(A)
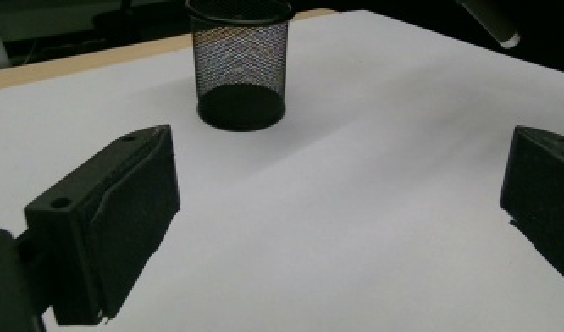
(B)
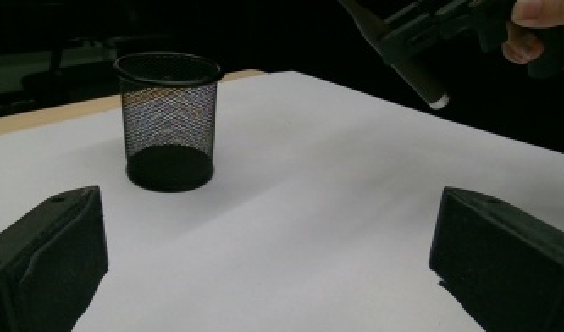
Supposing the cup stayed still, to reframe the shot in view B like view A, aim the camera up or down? down
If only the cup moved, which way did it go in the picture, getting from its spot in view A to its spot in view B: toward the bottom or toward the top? toward the bottom
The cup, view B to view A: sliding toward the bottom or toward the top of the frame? toward the top
